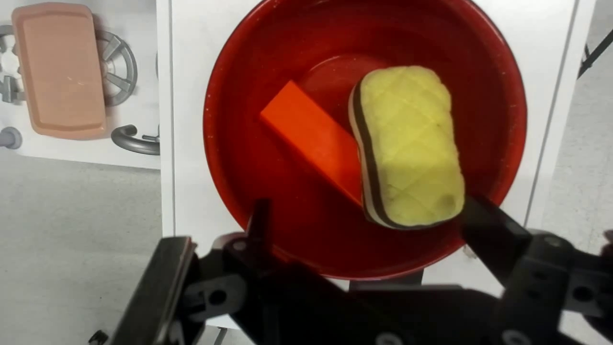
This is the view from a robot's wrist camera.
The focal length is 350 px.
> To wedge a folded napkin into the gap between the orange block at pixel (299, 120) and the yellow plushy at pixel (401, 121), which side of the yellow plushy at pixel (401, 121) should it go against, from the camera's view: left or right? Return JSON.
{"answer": "left"}
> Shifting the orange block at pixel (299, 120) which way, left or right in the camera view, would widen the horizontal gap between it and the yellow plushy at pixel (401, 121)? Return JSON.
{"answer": "left"}
